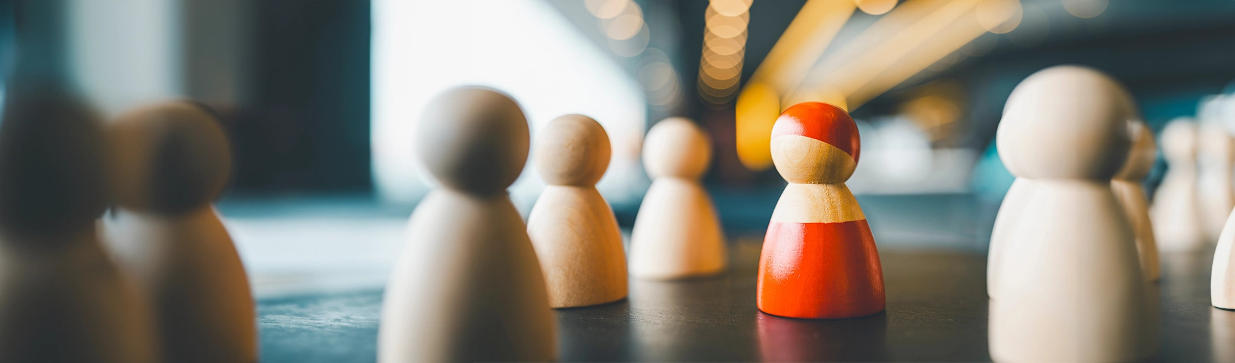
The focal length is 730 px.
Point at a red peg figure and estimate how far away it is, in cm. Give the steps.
Location: (818, 224)
Endpoints: (813, 103), (823, 317)
Apparent size = sqrt((823 - 813)^2 + (317 - 103)^2) = 214 px
Real size: about 5.1 cm
Depth = focal length * real size / apparent size = 730 * 5.1 / 214 = 17.4 cm
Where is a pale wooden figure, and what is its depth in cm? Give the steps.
Location: (577, 216)
Endpoints: (567, 115), (584, 305)
Apparent size = sqrt((584 - 567)^2 + (305 - 115)^2) = 191 px
Real size: about 5.1 cm
Depth = focal length * real size / apparent size = 730 * 5.1 / 191 = 19.5 cm
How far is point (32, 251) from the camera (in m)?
0.113
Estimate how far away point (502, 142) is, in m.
0.132
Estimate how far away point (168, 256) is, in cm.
13.3
